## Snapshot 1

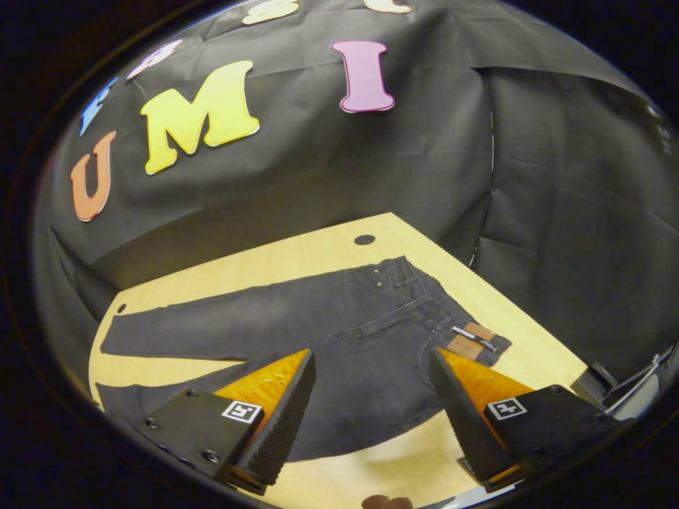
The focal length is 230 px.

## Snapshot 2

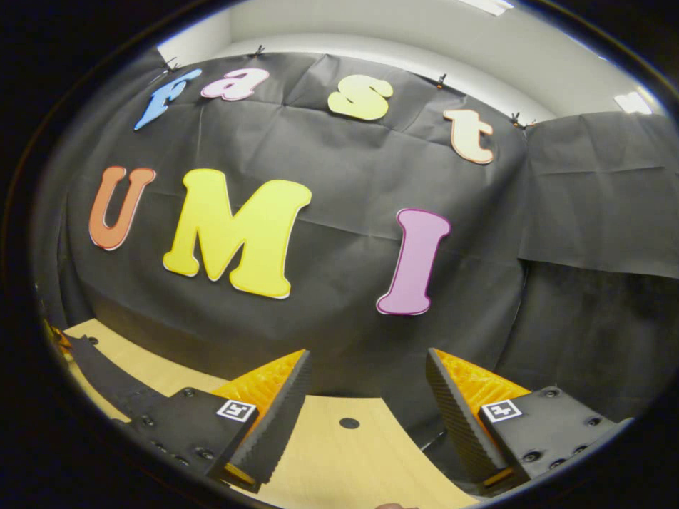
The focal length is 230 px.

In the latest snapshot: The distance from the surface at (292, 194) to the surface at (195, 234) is 0.282 meters.
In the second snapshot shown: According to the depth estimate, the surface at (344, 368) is 0.565 meters from the camera.
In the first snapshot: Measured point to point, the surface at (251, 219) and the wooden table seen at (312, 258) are 0.237 meters apart.
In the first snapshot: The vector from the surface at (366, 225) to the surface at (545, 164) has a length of 0.651 meters.
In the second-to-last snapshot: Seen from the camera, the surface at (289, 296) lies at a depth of 0.404 meters.
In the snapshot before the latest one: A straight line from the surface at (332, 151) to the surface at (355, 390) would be 0.605 meters long.
